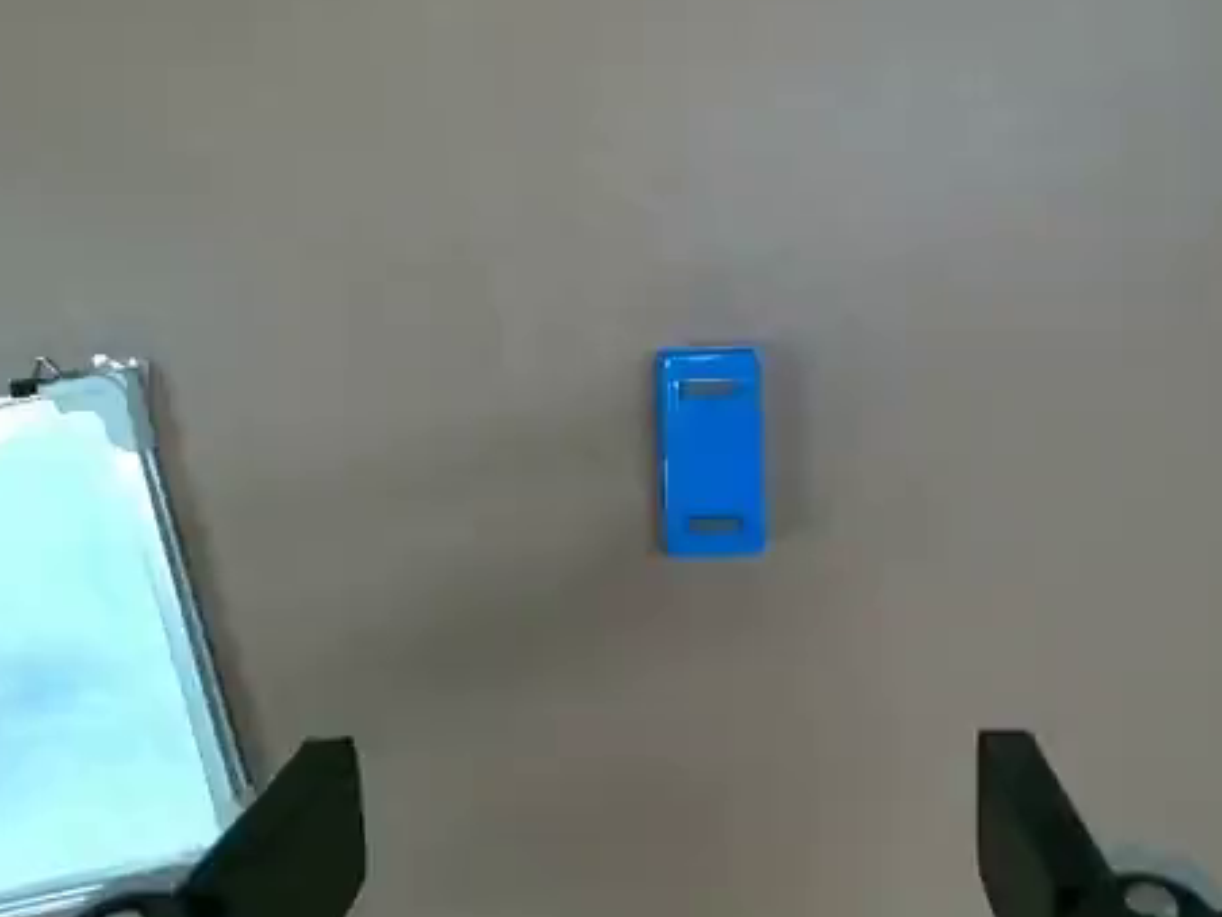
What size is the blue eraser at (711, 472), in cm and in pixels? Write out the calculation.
True size ≈ 10.9 cm
Endpoints: (707, 347), (714, 555)
Apparent size = √((714 − 707)² + (555 − 347)²) = 208 px
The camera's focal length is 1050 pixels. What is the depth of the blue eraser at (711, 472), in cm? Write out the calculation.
Distance = focal length × true size ÷ apparent size = 1050 × 10.9 ÷ 208 = 55.0 cm
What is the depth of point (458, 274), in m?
0.568
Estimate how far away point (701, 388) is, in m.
0.538
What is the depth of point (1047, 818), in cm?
11.4
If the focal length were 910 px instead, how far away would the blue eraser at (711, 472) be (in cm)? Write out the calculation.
Distance = focal length × true size ÷ apparent size = 910 × 10.9 ÷ 208 = 47.7 cm
